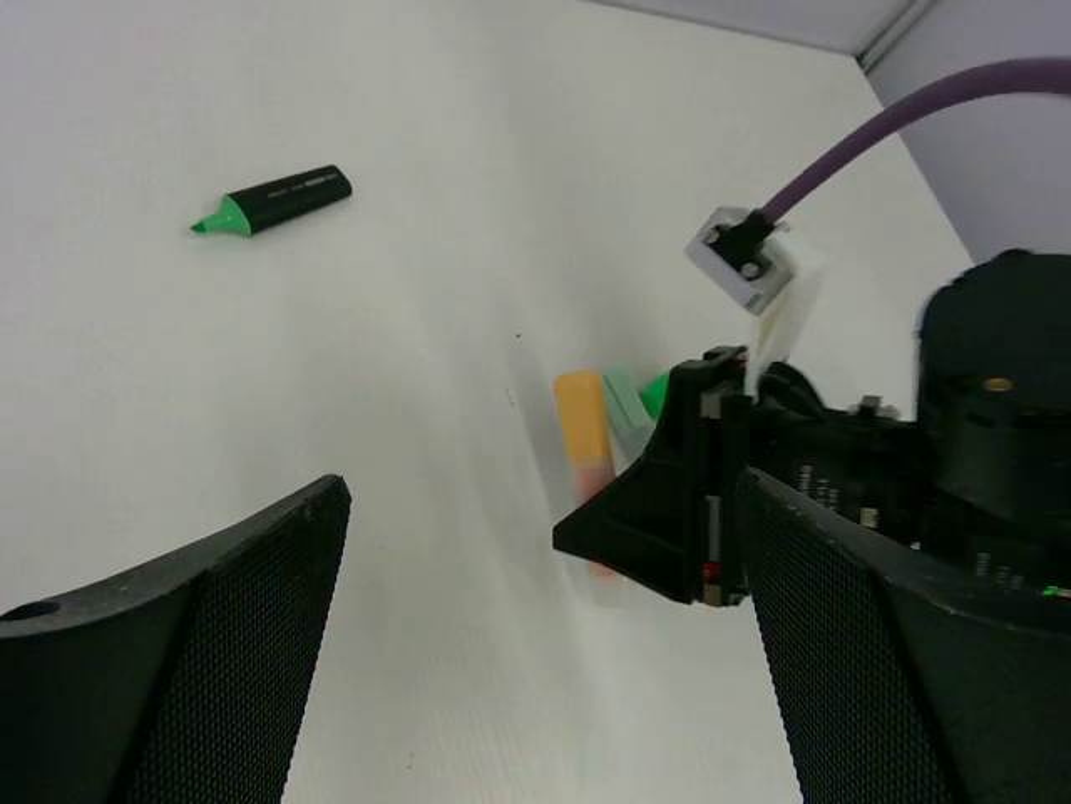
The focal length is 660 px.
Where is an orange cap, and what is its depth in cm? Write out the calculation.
Location: (578, 392)
Endpoints: (575, 371), (589, 459)
Span in the image = √((589 - 575)² + (459 - 371)²) = 89 px
Physical span ≈ 4.4 cm
Depth = focal length × physical span / span in the image = 660 × 4.4 / 89 = 32.6 cm
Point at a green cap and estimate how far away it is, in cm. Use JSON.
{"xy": [228, 218], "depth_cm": 36.9}
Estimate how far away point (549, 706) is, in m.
0.34
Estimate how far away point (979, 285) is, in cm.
17.7
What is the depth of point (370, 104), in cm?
46.4
